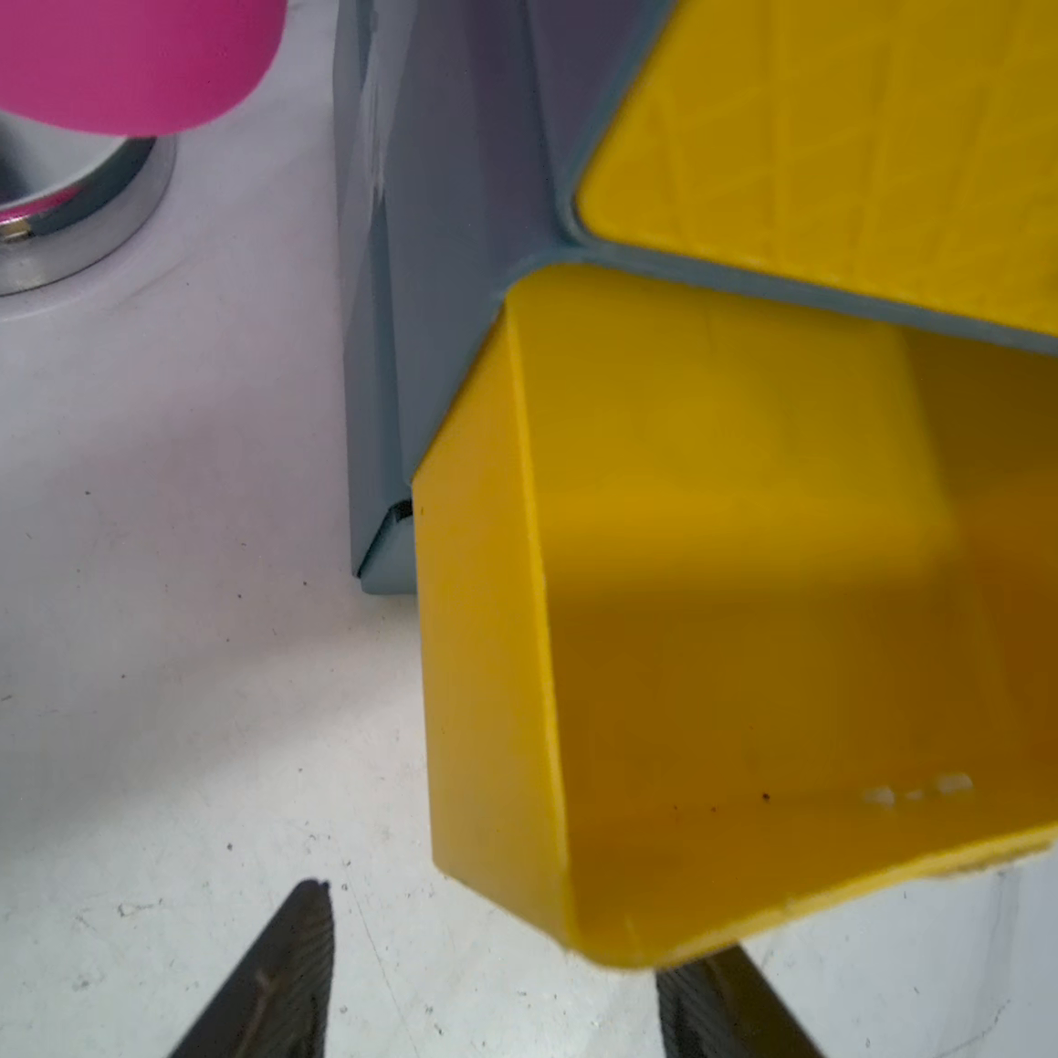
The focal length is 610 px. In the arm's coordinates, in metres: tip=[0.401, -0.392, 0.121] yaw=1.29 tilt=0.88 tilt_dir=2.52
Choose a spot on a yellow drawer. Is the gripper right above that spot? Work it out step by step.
Yellow drawer: at (842, 618)
Where the gripper would land: (476, 896)
Offset right in the image ≈ 0.112 m
Offset up in the image ≈ 0.054 m
Image right, in the arm's axes = (cos(yaw), sin(yaw)) = (cos(1.29), sin(1.29)) = (0.277, 0.961)
Image up, in the arm's axes = (-sin(yaw), cos(yaw)) = (-0.961, 0.277)
Move = offset right × image right + offset up × image up = 0.112 × (0.277, 0.961) + 0.054 × (-0.961, 0.277) = (-0.021, 0.123) m
Goal = tip + move = (0.401, -0.392) + (-0.021, 0.123) = (0.380, -0.269) m
Length of the move = √((-0.021)² + 0.123²) = 0.125 m
Lined up (within 0.02 m)? 0.125 ≥ 0.02, so no
